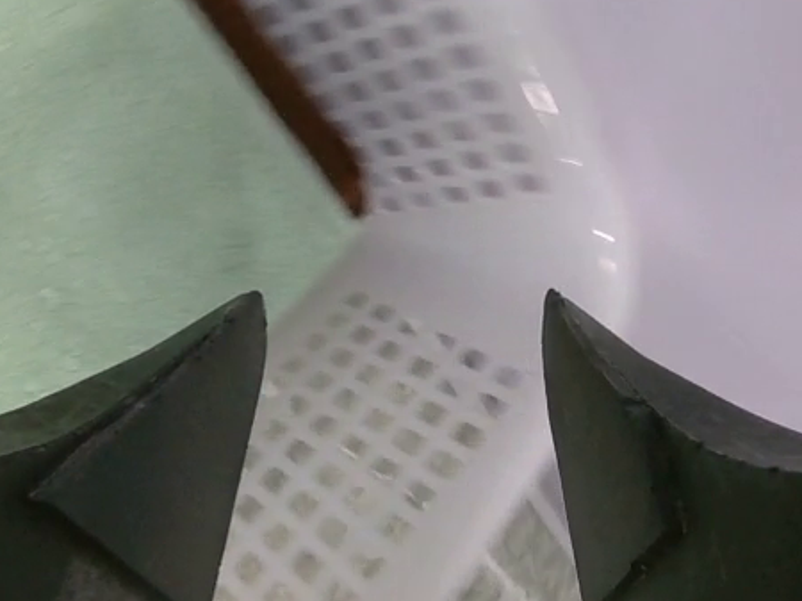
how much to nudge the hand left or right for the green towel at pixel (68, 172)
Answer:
left by 0.087 m
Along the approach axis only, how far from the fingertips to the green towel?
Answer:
0.043 m
